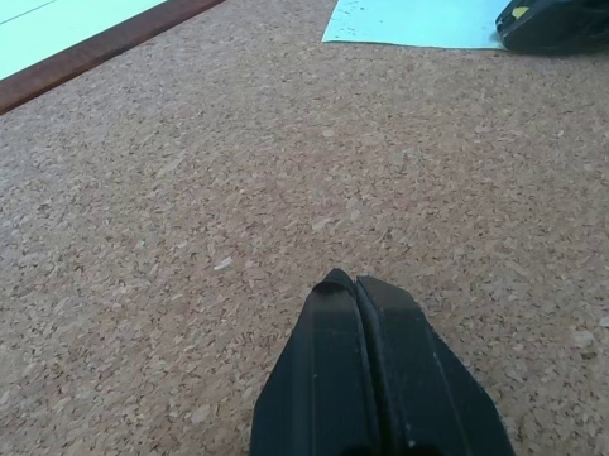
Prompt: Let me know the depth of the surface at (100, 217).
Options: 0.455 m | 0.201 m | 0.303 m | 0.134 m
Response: 0.134 m

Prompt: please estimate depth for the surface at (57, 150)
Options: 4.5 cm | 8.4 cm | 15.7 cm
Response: 15.7 cm

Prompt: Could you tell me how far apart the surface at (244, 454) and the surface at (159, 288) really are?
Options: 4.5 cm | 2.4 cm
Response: 4.5 cm

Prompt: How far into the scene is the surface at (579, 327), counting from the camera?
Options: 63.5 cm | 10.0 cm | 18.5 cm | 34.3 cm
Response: 10.0 cm

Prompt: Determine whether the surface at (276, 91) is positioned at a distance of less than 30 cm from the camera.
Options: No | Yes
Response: Yes

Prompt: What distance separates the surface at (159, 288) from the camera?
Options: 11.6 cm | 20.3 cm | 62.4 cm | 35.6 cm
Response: 11.6 cm

